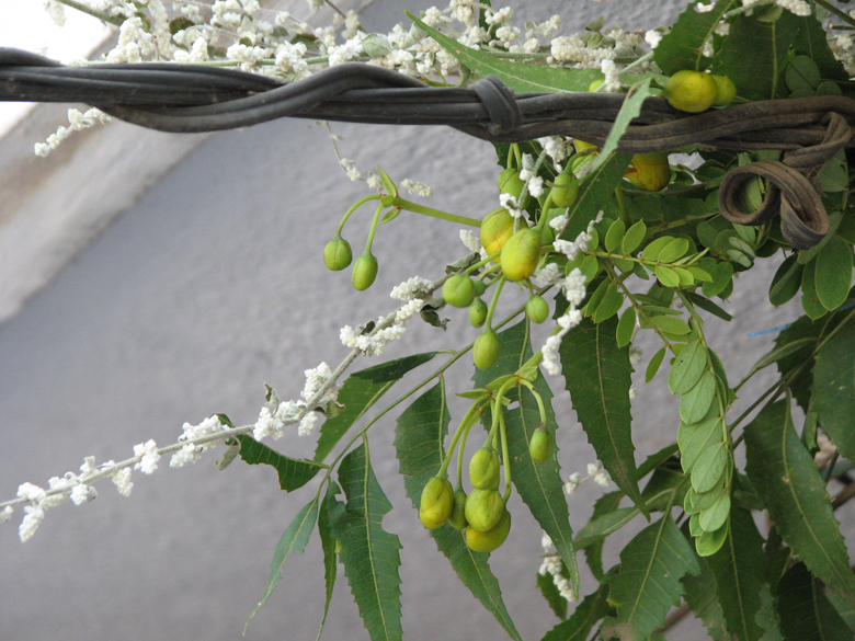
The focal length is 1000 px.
Input: Distance of the yellow-green neem fruit located at <691, 91> from the lens, in centimetres?
Output: 24.2 cm
Input: please estimate depth for the point at <700, 391>
Give it in centimetres.
Output: 30.3 cm
Input: Between the wire knot located at <789, 187> and the yellow-green neem fruit located at <691, 91>, what's the distance, in centimetres?
Output: 3.7 cm
